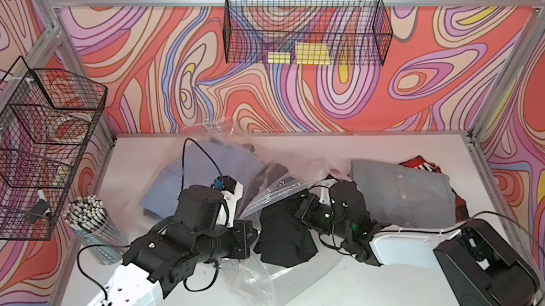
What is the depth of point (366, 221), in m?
0.765
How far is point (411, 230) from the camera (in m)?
0.644
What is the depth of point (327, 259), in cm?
83.4
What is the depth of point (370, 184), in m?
1.032
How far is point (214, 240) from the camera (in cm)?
63.2
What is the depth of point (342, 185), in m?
0.783
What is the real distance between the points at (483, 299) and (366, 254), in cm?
24.7
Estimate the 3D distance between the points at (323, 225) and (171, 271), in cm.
38.5
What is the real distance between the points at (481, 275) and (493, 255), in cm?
6.4
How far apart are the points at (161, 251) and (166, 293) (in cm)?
5.8
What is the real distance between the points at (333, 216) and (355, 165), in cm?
34.7
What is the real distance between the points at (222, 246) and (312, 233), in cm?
28.3
